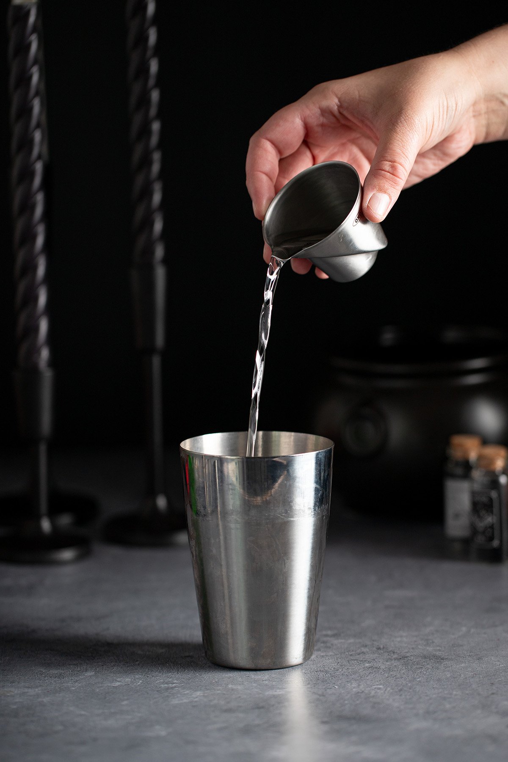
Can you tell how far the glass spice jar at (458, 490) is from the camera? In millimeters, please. 997 mm
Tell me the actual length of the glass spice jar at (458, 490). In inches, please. 3.3 in
